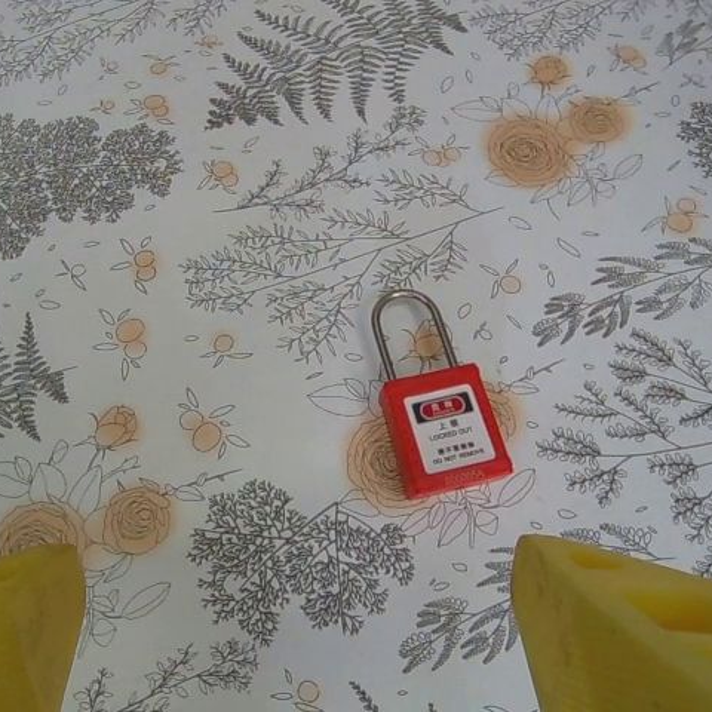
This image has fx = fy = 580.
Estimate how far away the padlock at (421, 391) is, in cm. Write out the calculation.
True size ≈ 4.0 cm
Edge pixels: (381, 403), (479, 375)
Size in the image = sqrt((479 - 381)^2 + (403 - 375)^2) = 102 px
Depth = focal length * true size / size in the image = 580 * 4.0 / 102 = 22.7 cm
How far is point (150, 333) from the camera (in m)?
0.259
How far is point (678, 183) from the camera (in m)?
0.278
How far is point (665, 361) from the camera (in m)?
0.246
